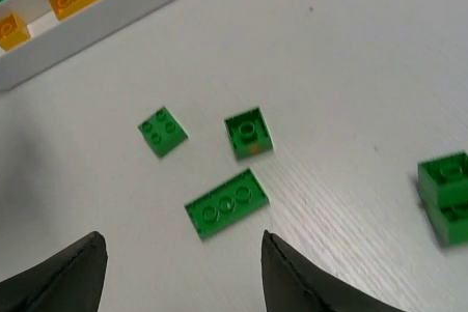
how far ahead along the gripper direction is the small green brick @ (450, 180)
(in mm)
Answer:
98
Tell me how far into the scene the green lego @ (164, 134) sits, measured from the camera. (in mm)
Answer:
361
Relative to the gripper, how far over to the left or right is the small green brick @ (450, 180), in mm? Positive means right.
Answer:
173
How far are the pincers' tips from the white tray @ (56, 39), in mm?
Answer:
359
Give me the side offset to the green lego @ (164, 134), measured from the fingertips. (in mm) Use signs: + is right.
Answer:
-27
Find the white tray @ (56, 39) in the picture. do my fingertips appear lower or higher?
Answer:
lower
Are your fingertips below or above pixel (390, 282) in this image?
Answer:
above
